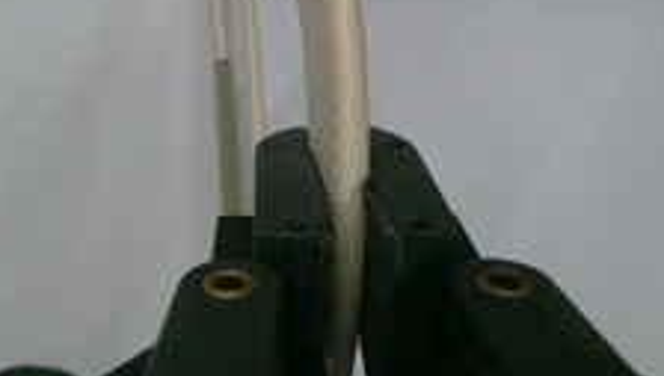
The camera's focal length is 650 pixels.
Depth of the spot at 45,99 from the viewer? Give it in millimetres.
around 225 millimetres
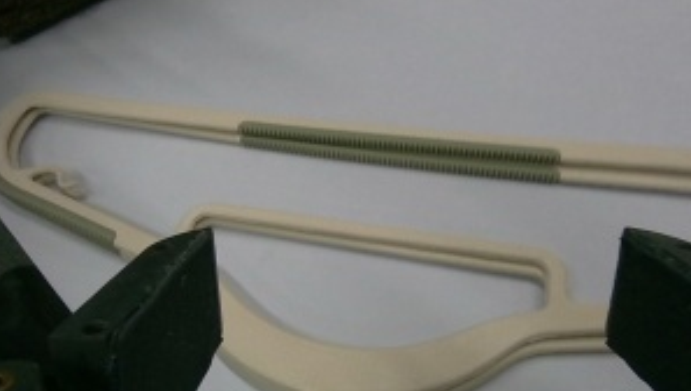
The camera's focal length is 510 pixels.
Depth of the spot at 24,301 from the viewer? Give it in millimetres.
around 308 millimetres
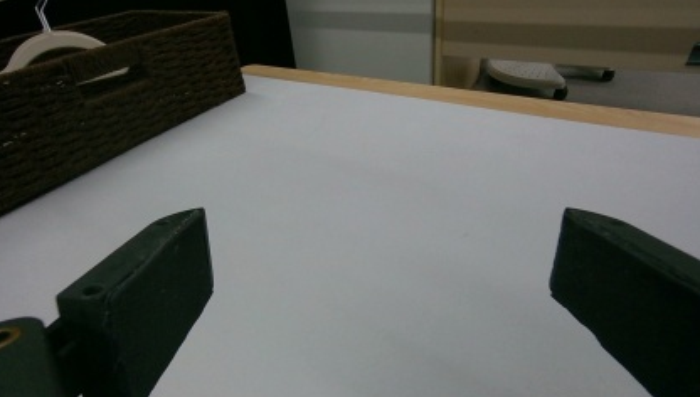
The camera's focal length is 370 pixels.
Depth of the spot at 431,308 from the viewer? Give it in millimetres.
around 233 millimetres
